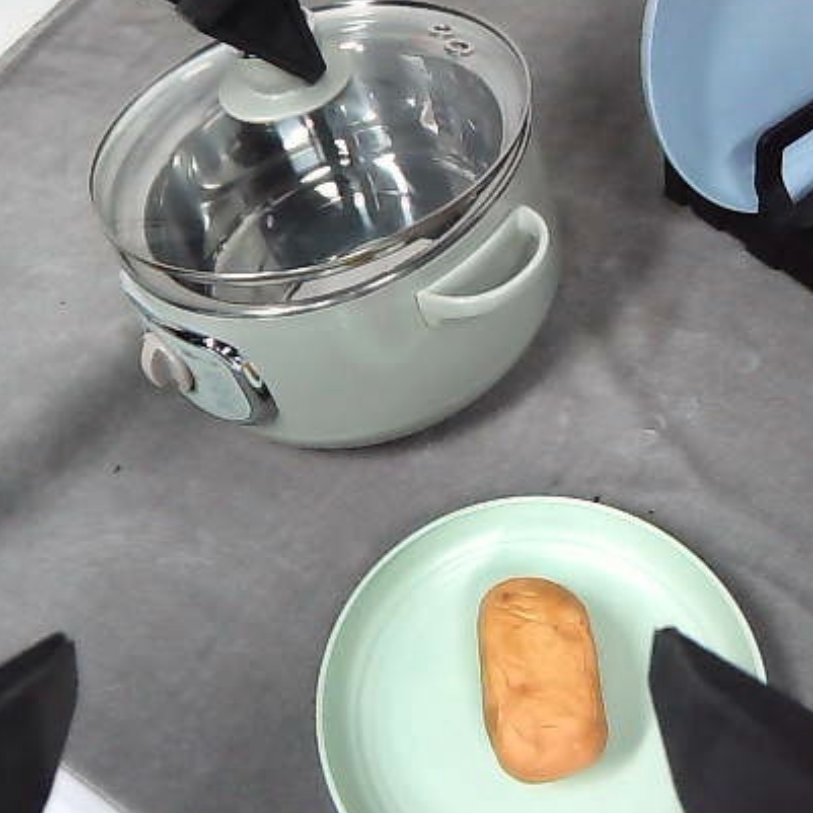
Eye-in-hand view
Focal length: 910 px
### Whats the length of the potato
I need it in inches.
3.5 inches

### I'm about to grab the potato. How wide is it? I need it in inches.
1.9 inches

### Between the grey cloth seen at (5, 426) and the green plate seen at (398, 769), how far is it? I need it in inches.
14.7 inches

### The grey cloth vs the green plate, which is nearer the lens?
the green plate

